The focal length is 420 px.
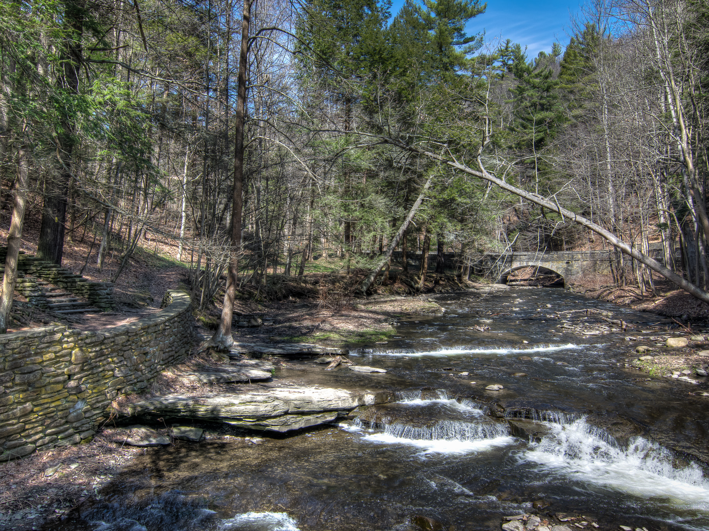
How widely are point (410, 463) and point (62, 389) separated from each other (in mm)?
5611

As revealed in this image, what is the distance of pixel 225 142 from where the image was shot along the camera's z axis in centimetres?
1341

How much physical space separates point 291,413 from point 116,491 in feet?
10.1

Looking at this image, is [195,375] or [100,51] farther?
[100,51]

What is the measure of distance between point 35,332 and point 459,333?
42.8ft

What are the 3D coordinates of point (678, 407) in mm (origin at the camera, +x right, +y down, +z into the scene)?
(6459, 2823, 8414)

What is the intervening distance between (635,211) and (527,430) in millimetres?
17734

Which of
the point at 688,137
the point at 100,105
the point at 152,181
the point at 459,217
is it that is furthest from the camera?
the point at 459,217

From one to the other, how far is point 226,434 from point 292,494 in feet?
7.57

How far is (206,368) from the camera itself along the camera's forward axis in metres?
9.77

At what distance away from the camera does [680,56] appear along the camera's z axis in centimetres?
1295

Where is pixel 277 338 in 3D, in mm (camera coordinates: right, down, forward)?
(-2598, 2456, 13909)

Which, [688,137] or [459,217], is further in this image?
[459,217]

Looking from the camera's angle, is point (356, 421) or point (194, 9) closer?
point (356, 421)

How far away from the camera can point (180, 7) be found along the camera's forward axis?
405 inches

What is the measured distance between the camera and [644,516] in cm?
536

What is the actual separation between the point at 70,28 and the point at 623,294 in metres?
25.9

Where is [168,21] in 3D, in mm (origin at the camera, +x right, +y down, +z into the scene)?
(-4931, -6452, 10881)

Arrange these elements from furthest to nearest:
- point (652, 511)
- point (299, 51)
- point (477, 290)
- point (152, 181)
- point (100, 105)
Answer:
point (477, 290), point (152, 181), point (299, 51), point (100, 105), point (652, 511)

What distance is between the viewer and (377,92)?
6.71m

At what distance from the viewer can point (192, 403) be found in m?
7.63

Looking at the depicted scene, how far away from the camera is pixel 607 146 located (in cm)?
1898

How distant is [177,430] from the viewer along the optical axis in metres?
7.25
